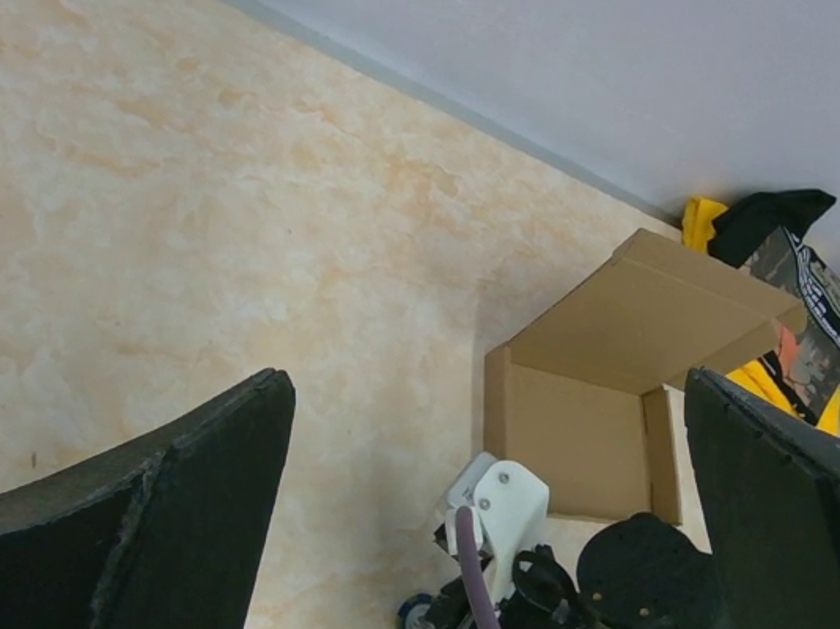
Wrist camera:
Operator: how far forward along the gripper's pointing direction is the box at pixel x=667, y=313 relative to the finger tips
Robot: 27.0 cm
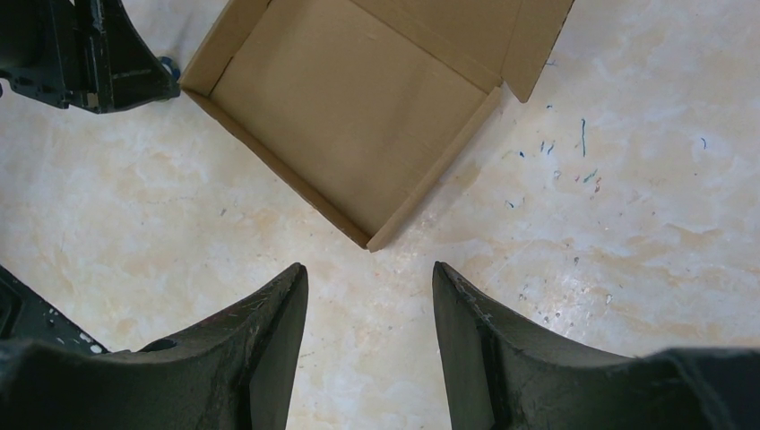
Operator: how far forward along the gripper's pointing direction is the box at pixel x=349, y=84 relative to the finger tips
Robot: 18.3 cm
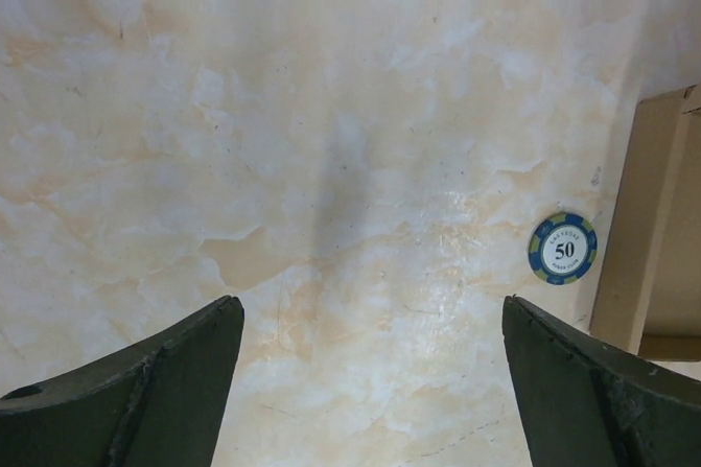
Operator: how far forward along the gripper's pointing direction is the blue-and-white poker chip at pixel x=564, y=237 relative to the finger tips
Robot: 8.1 cm
